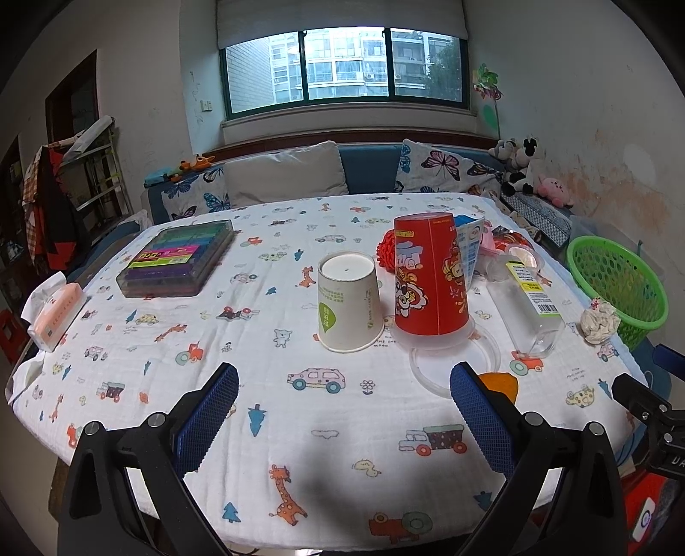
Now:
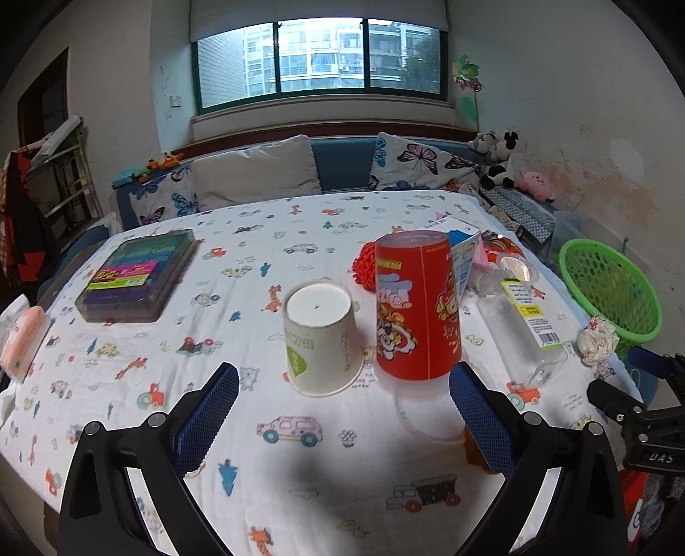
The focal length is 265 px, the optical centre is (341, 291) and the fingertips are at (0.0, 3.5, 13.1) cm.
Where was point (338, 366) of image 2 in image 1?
[363, 323]
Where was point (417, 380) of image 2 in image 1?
[429, 335]
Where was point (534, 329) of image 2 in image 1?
[533, 300]
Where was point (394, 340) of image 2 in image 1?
[409, 298]
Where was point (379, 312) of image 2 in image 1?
[397, 278]
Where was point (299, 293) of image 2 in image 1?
[331, 260]
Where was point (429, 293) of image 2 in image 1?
[437, 257]
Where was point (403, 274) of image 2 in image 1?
[415, 241]
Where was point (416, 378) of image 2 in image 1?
[428, 333]
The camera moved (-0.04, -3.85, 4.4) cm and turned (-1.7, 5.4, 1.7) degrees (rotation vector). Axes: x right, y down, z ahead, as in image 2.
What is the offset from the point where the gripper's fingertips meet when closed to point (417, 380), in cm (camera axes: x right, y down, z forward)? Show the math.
Same point in image 1: (429, 335)
Lens distortion: too large to triangulate
Depth by eye ≈ 19.1 cm
Right of the camera ≈ 5.9 cm
Down from the camera ≈ 6.9 cm
Offset = (right, down, depth) − fingertips = (5.9, 6.9, 19.1) − (0.0, 3.5, 13.1) = (5.9, 3.4, 6.0) cm
Between the fingers? no
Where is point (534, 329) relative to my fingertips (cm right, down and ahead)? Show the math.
Same point in image 1: (533, 300)
Lens distortion: too large to triangulate
Depth by eye ≈ 19.6 cm
Right of the camera ≈ 17.9 cm
Down from the camera ≈ 3.5 cm
Offset = (right, down, depth) − fingertips = (17.9, 3.5, 19.6) − (0.0, 3.5, 13.1) = (17.9, 0.0, 6.5) cm
Between the fingers? no
